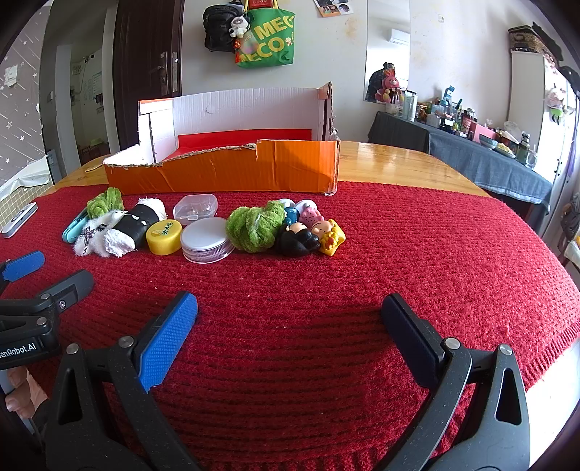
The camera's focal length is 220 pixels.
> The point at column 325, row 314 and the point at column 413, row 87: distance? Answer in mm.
Around 1565 mm.
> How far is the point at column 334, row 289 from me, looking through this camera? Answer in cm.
Around 12.1 cm.
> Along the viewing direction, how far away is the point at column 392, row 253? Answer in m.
Around 0.147 m.
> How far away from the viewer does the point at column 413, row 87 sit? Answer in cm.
Around 105.4 cm.
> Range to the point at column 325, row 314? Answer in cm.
Around 10.7 cm.
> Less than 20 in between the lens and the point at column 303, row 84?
No.
